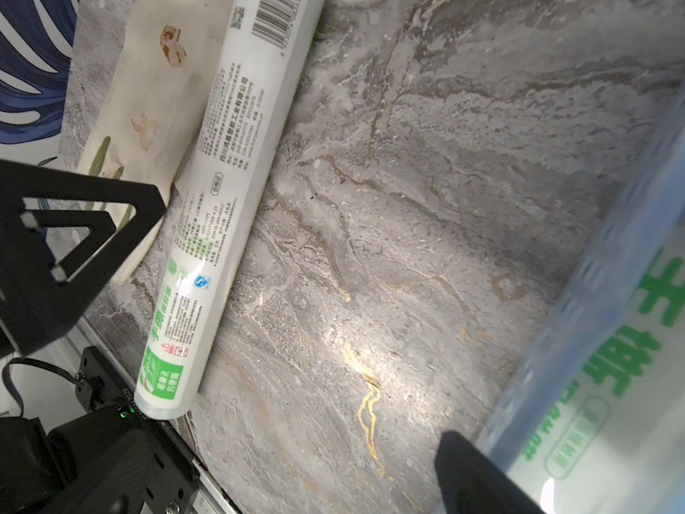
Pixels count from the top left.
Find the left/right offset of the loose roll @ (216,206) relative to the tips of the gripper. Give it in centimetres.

5.4 to the left

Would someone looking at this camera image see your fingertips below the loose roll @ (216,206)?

yes

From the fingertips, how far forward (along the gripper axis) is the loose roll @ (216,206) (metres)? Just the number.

0.141

